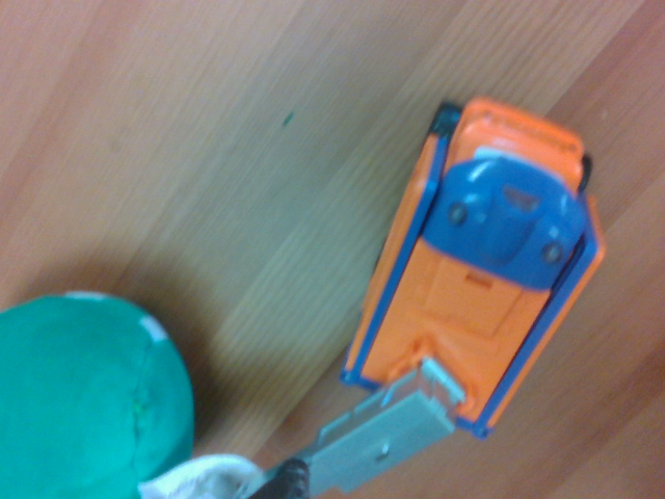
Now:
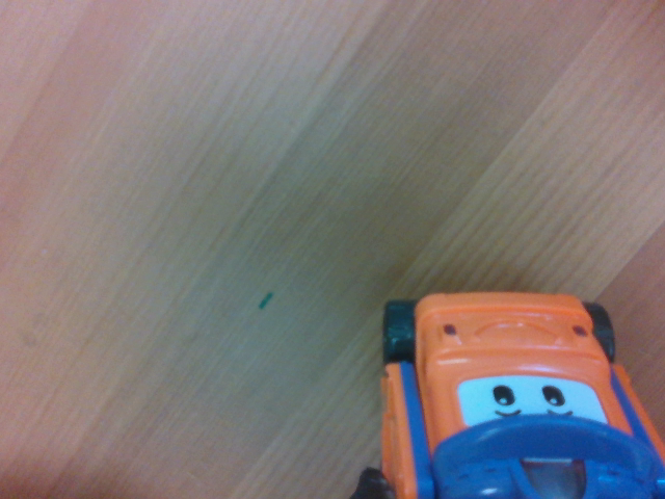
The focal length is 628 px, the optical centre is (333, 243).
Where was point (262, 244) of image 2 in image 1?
[285, 75]
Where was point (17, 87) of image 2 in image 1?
out of view
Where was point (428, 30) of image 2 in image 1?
out of view
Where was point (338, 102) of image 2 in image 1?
out of view
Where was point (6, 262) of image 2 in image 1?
[98, 85]
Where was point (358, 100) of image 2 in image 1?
out of view
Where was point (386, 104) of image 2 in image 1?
out of view
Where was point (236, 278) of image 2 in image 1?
[265, 102]
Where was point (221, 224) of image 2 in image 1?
[255, 58]
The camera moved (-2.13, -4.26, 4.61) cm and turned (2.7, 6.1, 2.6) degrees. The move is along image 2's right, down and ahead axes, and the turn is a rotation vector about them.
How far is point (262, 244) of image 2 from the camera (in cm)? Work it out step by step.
Match in image 1: (285, 75)
Lens distortion: small
Without the rotation = (285, 75) rotated by (-2.7, -6.1, -2.6) degrees = (211, 108)
Parallax in y = 108 − 244 = -136 px
Pixels from centre = 108 − 243 = -135 px
Depth = (focal length × move down − pixels from centre × move ahead) / parallax = (628 × (-4.26) − (-135) × 4.61) / (-136) = (-2675.28 − (-622.35)) / (-136) = -2052.93 / (-136) = 15.1 cm
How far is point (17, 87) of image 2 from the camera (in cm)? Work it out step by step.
Match in image 1: out of view, so can't triangulate
Estimated depth ≈ 14.6 cm
